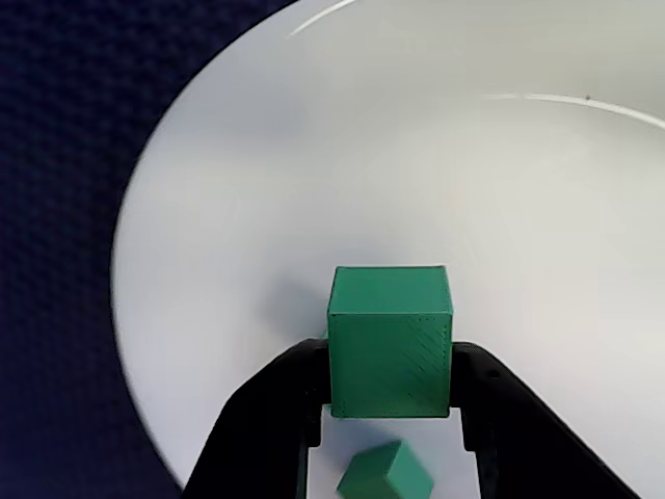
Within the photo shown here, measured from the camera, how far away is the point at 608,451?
176 millimetres

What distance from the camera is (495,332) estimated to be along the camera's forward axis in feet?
0.58

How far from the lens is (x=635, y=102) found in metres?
0.14

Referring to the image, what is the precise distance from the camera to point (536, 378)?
6.99 inches

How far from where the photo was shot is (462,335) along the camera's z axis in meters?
0.18

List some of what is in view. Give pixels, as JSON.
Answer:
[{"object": "green cube", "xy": [391, 342]}]
